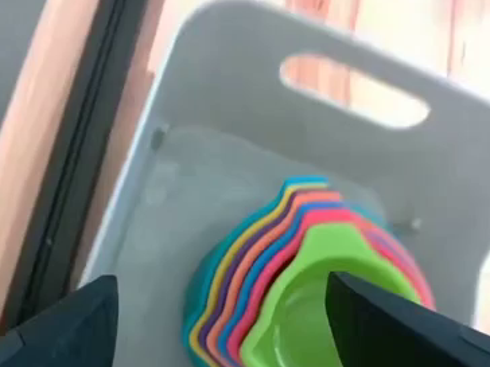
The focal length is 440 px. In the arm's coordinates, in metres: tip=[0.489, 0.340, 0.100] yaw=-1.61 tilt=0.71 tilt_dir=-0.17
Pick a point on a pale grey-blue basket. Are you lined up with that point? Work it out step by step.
Pale grey-blue basket: pixel (447, 145)
Going straight down, the gripper lands at: (204, 308)
Error right in the image ≈ 0.098 m
Error up in the image ≈ 0.065 m
Image right, in the arm's axes = (cos(yaw), sin(yaw)) = (cos(-1.61), sin(-1.61)) = (-0.039, -0.999)
Image up, in the arm's axes = (-sin(yaw), cos(yaw)) = (0.999, -0.039)
Move = error right × image right + error up × image up = 0.098 × (-0.039, -0.999) + 0.065 × (0.999, -0.039) = (0.061, -0.100) m
Goal = tip + move = (0.489, 0.340) + (0.061, -0.100) = (0.550, 0.240) m
Length of the move = √(0.061² + (-0.100)²) = 0.117 m
Lined up (within 0.02 m)? 0.117 ≥ 0.02, so no
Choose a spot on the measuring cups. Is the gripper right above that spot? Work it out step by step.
Measuring cups: pixel (306, 327)
Going straight down, the gripper lands at: (204, 308)
Error right in the image ≈ 0.030 m
Error up in the image ≈ -0.006 m
Image right, in the arm's axes = (cos(yaw), sin(yaw)) = (cos(-1.61), sin(-1.61)) = (-0.039, -0.999)
Image up, in the arm's axes = (-sin(yaw), cos(yaw)) = (0.999, -0.039)
Move = error right × image right + error up × image up = 0.030 × (-0.039, -0.999) + (-0.006) × (0.999, -0.039) = (-0.007, -0.030) m
Goal = tip + move = (0.489, 0.340) + (-0.007, -0.030) = (0.482, 0.310) m
Length of the move = √((-0.007)² + (-0.030)²) = 0.031 m
Lined up (within 0.02 m)? 0.031 ≥ 0.02, so no
